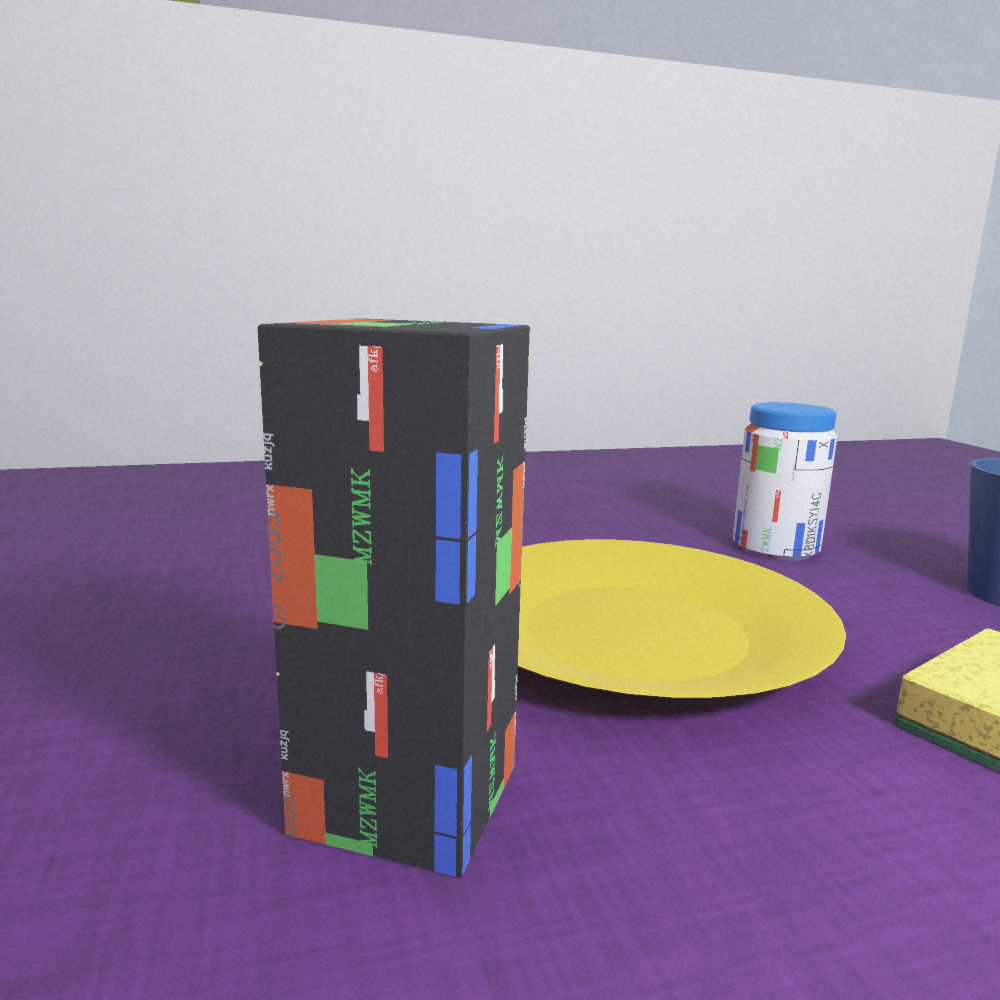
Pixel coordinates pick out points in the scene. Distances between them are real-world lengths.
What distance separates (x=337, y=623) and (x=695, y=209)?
2.960ft

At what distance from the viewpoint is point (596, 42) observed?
3.120 metres

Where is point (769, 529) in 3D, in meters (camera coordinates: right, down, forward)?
(0.217, 0.024, 0.618)

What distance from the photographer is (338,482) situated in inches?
9.96

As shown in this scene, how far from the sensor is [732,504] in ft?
2.597

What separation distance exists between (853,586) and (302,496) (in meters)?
0.462

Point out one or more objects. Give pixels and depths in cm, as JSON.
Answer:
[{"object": "box", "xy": [395, 577], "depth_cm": 25.6}, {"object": "plate", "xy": [668, 620], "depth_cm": 49.6}]

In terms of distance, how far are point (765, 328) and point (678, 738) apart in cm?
83.9

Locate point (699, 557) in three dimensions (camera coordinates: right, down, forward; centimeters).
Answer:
(14.7, 4.2, 56.7)

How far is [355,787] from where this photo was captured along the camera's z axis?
0.282 meters

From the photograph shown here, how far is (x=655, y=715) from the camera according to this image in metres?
0.391

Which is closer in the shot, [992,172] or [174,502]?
[174,502]

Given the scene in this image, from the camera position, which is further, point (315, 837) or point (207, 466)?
point (207, 466)

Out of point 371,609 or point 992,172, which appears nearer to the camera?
point 371,609

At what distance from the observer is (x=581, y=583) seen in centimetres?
54.9

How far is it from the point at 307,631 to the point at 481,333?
0.121 meters

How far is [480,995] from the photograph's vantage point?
9.19 inches

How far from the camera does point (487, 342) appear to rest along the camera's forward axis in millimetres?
245
